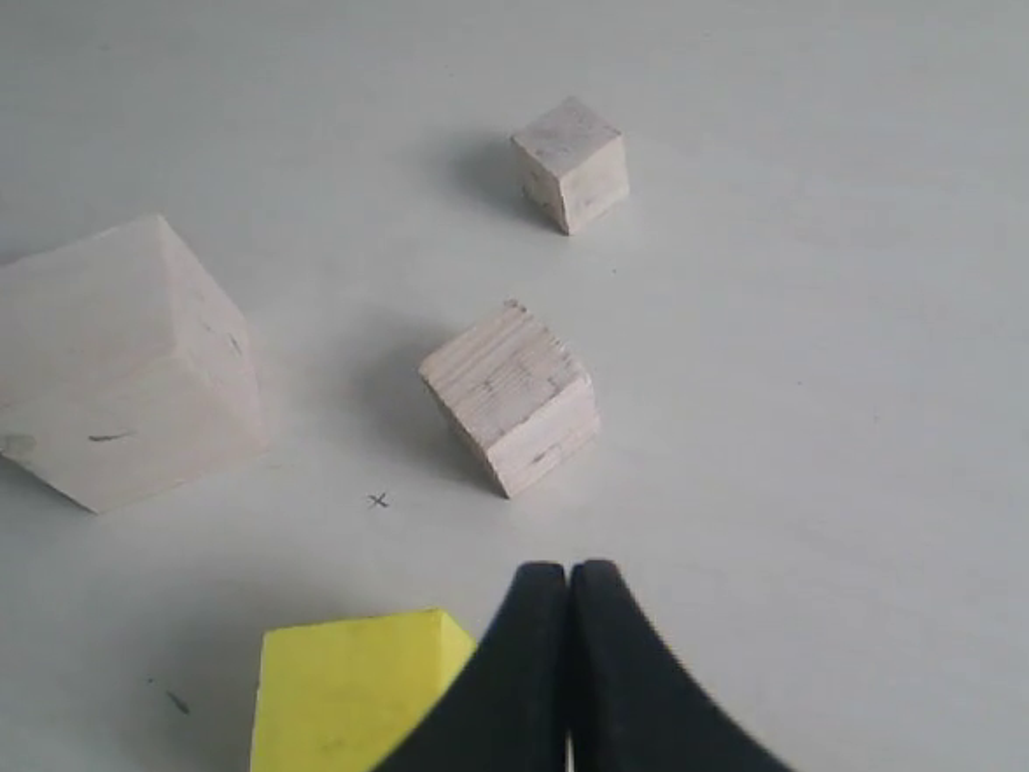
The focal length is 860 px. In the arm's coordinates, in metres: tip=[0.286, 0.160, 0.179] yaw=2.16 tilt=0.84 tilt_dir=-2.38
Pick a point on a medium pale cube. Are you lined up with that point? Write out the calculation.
Medium pale cube: at (511, 396)
Where the gripper would land if lowered vertically: (657, 747)
Offset right in the picture ~ -0.047 m
Offset up in the picture ~ 0.118 m
Picture right, in the arm's axes = (cos(yaw), sin(yaw)) = (cos(2.16), sin(2.16)) = (-0.556, 0.831)
Picture up, in the arm's axes = (-sin(yaw), cos(yaw)) = (-0.831, -0.556)
Move = offset right * picture right + offset up * picture up = -0.047 * (-0.556, 0.831) + 0.118 * (-0.831, -0.556) = (-0.072, -0.105) m
Target = tip + move = (0.286, 0.160) + (-0.072, -0.105) = (0.214, 0.055) m
Distance to move = sqrt((-0.072)**2 + (-0.105)**2) = 0.127 m
Lined up (within 0.02 m)? 0.127 >= 0.02, so no
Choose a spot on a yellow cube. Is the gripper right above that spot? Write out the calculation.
Yellow cube: at (343, 715)
Where the gripper would land if lowered vertically: (657, 747)
Offset right in the picture ~ -0.092 m
Offset up in the picture ~ 0.005 m
Picture right, in the arm's axes = (cos(yaw), sin(yaw)) = (cos(2.16), sin(2.16)) = (-0.556, 0.831)
Picture up, in the arm's axes = (-sin(yaw), cos(yaw)) = (-0.831, -0.556)
Move = offset right * picture right + offset up * picture up = -0.092 * (-0.556, 0.831) + 0.005 * (-0.831, -0.556) = (0.047, -0.079) m
Target = tip + move = (0.286, 0.160) + (0.047, -0.079) = (0.333, 0.081) m
Distance to move = sqrt(0.047**2 + (-0.079)**2) = 0.092 m
Lined up (within 0.02 m)? 0.092 >= 0.02, so no
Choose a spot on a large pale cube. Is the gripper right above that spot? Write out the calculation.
Large pale cube: at (119, 361)
Where the gripper would land if lowered vertically: (657, 747)
Offset right in the picture ~ -0.191 m
Offset up in the picture ~ 0.129 m
Picture right, in the arm's axes = (cos(yaw), sin(yaw)) = (cos(2.16), sin(2.16)) = (-0.556, 0.831)
Picture up, in the arm's axes = (-sin(yaw), cos(yaw)) = (-0.831, -0.556)
Move = offset right * picture right + offset up * picture up = -0.191 * (-0.556, 0.831) + 0.129 * (-0.831, -0.556) = (-0.001, -0.230) m
Target = tip + move = (0.286, 0.160) + (-0.001, -0.230) = (0.285, -0.070) m
Distance to move = sqrt((-0.001)**2 + (-0.230)**2) = 0.230 m
Lined up (within 0.02 m)? 0.230 >= 0.02, so no
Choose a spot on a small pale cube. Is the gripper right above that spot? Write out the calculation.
Small pale cube: at (571, 161)
Where the gripper would land if lowered vertically: (657, 747)
Offset right in the picture ~ -0.028 m
Offset up in the picture ~ 0.245 m
Picture right, in the arm's axes = (cos(yaw), sin(yaw)) = (cos(2.16), sin(2.16)) = (-0.556, 0.831)
Picture up, in the arm's axes = (-sin(yaw), cos(yaw)) = (-0.831, -0.556)
Move = offset right * picture right + offset up * picture up = -0.028 * (-0.556, 0.831) + 0.245 * (-0.831, -0.556) = (-0.188, -0.159) m
Target = tip + move = (0.286, 0.160) + (-0.188, -0.159) = (0.098, 0.001) m
Distance to move = sqrt((-0.188)**2 + (-0.159)**2) = 0.246 m
Lined up (within 0.02 m)? 0.246 >= 0.02, so no
